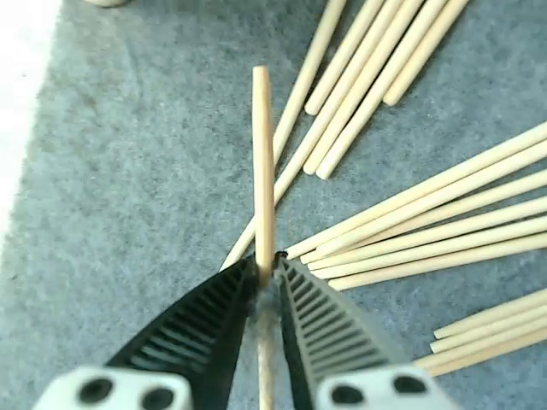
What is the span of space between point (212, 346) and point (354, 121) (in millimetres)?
101

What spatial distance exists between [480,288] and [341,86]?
0.351 feet

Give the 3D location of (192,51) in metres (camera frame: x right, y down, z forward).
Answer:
(-0.033, -0.064, 0.161)

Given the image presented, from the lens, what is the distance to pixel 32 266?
220 mm

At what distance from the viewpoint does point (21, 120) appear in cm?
18.9

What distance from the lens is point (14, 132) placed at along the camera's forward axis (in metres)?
0.19

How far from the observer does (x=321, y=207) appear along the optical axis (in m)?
0.17

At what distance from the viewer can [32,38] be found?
17.3cm

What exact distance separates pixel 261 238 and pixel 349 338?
4.6 cm

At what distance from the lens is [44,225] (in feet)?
0.68

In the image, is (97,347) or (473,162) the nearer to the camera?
(473,162)

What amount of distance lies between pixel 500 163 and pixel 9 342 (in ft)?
0.96

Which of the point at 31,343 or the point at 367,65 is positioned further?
the point at 31,343

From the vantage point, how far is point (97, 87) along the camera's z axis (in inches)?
6.91

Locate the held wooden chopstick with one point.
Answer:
[262, 171]

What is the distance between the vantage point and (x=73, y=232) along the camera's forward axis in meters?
0.21

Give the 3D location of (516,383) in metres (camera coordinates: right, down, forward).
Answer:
(0.115, 0.084, 0.182)

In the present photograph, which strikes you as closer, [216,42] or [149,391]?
[149,391]
